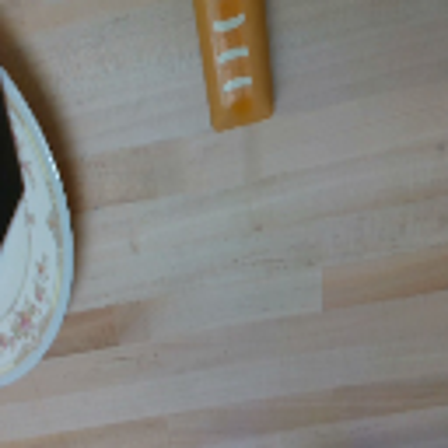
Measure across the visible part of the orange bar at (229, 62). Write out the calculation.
Physical size ≈ 3.6 cm
Edges: (204, 65), (267, 58)
Apparent size = √((267 − 204)² + (65 − 58)²) = 63 px
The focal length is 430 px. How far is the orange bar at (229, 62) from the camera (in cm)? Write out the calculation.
Distance = focal length × physical size ÷ apparent size = 430 × 3.6 ÷ 63 = 24.6 cm
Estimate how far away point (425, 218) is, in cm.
29.0
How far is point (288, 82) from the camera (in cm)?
26.1
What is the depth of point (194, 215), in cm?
29.1
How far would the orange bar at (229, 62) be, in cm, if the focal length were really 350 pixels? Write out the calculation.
Distance = focal length × physical size ÷ apparent size = 350 × 3.6 ÷ 63 = 20.0 cm
